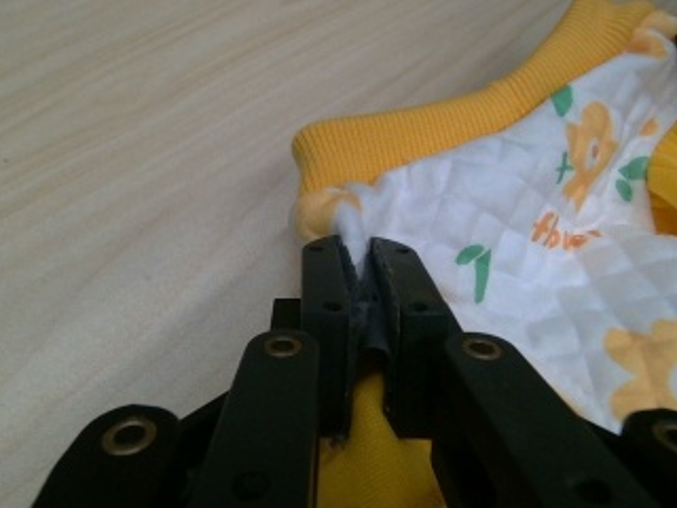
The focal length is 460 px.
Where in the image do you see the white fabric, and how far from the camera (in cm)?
[587,244], 12.6 cm

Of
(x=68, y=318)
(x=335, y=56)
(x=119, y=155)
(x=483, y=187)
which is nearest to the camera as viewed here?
(x=483, y=187)

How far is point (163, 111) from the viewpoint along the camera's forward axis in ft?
0.518

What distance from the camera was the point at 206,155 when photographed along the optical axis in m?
0.153

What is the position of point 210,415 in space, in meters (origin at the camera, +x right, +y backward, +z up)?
(-0.019, -0.067, -0.024)

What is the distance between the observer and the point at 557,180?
115mm

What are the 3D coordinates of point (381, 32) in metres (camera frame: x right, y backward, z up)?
(0.018, -0.188, 0.090)

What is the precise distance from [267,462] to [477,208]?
0.074 m

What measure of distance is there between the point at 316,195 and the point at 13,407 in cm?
9.7

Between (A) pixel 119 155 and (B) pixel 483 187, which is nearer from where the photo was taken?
(B) pixel 483 187

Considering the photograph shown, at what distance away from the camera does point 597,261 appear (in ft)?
0.389

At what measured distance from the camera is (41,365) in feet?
0.394

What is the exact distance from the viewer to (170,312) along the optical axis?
0.131 meters

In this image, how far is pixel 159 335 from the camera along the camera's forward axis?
128 mm

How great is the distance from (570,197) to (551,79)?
3.1 centimetres

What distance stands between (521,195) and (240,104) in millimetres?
103

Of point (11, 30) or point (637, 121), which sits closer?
point (637, 121)

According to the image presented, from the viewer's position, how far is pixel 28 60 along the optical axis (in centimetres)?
15.8
